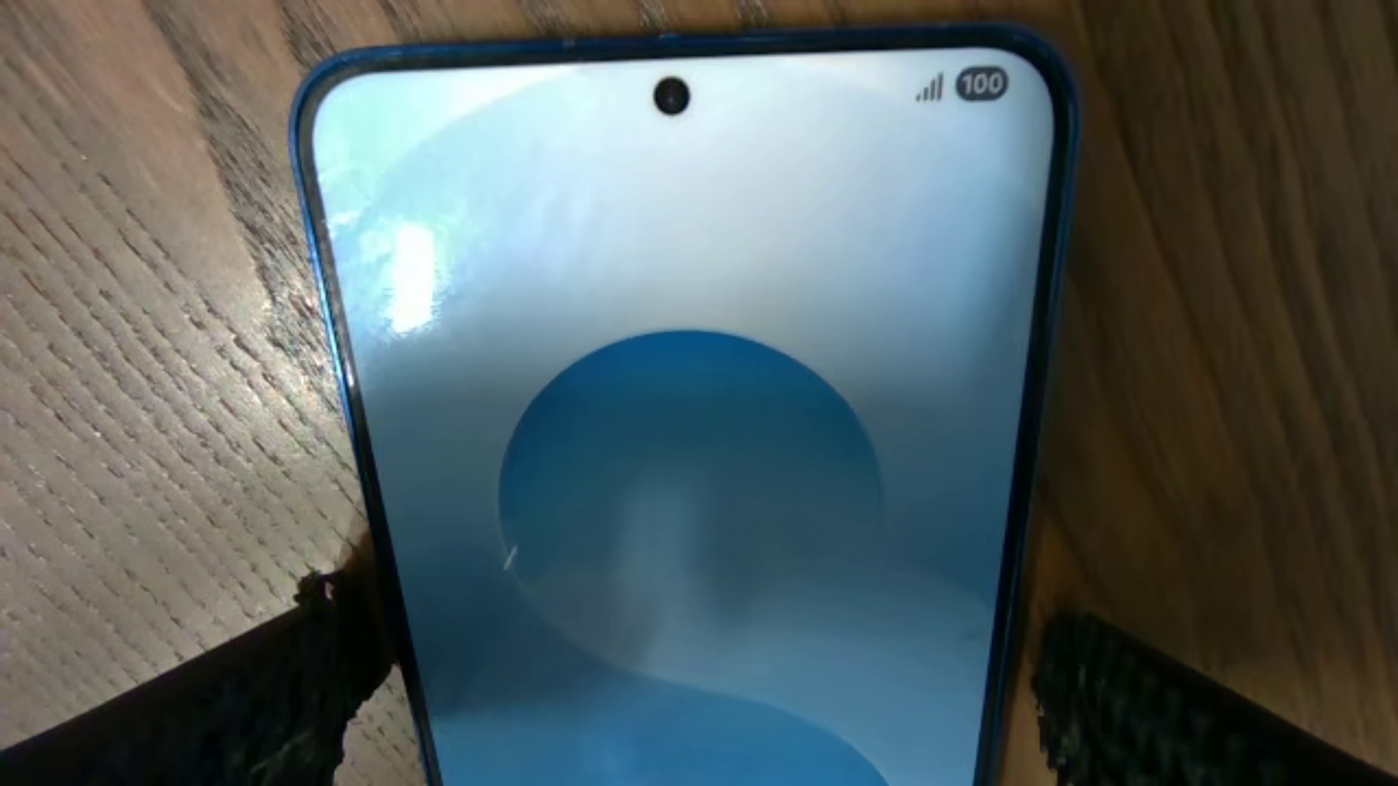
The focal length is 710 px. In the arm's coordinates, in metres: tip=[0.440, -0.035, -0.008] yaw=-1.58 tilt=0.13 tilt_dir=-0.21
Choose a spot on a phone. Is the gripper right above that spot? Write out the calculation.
Phone: at (686, 247)
Going straight down, the gripper lands at: (696, 645)
Offset right in the image ≈ -0.001 m
Offset up in the image ≈ 0.054 m
Image right, in the arm's axes = (cos(yaw), sin(yaw)) = (cos(-1.58), sin(-1.58)) = (-0.009, -1.000)
Image up, in the arm's axes = (-sin(yaw), cos(yaw)) = (1.000, -0.009)
Move = offset right × image right + offset up × image up = -0.001 × (-0.009, -1.000) + 0.054 × (1.000, -0.009) = (0.054, 0.001) m
New position = tip + move = (0.440, -0.035) + (0.054, 0.001) = (0.494, -0.034) m
Distance to move = √(0.054² + 0.001²) = 0.054 m
Lined up (within 0.02 m)? 0.054 ≥ 0.02, so no
